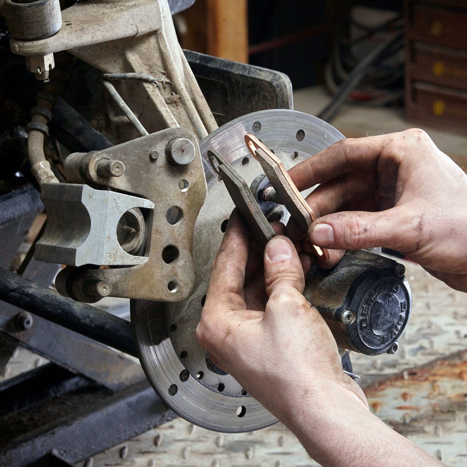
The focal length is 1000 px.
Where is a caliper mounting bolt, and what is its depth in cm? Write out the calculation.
Position in the image: (181, 151)
Edges: (171, 162), (191, 141)
Apparent size = √((191 - 171)² + (162 - 141)²) = 29 px
Physical size ≈ 2.1 cm
Depth = focal length × physical size / apparent size = 1000 × 2.1 / 29 = 72.4 cm
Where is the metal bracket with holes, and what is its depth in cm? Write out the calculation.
Position in the image: (164, 224)
Edges: (133, 297), (162, 130)
Apparent size = √((162 - 133)² + (297 - 130)²) = 169 px
Physical size ≈ 12.8 cm
Depth = focal length × physical size / apparent size = 1000 × 12.8 / 169 = 75.7 cm
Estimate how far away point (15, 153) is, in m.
0.987
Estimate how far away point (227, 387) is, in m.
0.856
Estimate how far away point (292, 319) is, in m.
0.706
